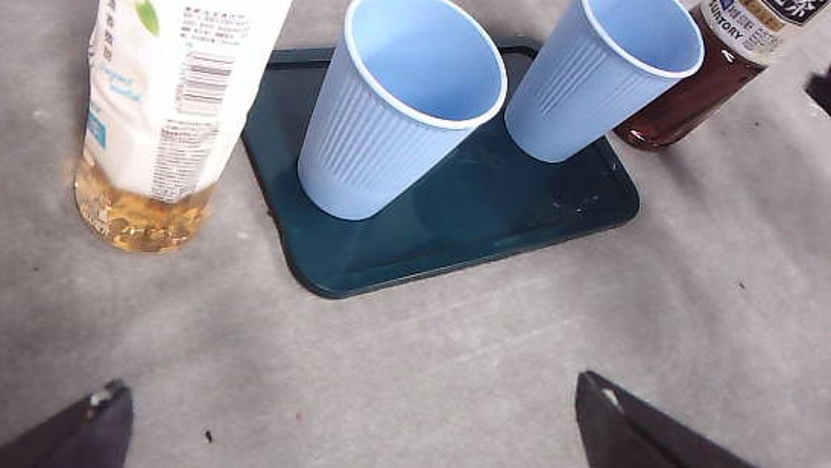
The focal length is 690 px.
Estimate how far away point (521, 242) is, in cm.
42.6
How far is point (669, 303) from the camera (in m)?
0.454
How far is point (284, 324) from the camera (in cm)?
34.7
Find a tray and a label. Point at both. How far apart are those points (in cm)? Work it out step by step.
Tray: pixel (491, 202), depth ~ 43.4 cm
Label: pixel (181, 50), depth ~ 22.1 cm
Offset across the image ~ 14.7 cm
Depth offset = 43.4 - 22.1 = 21.3 cm
Total distance = sqrt(offset across the image**2 + depth offset**2) = sqrt(14.7**2 + 21.3**2) = 25.9 cm
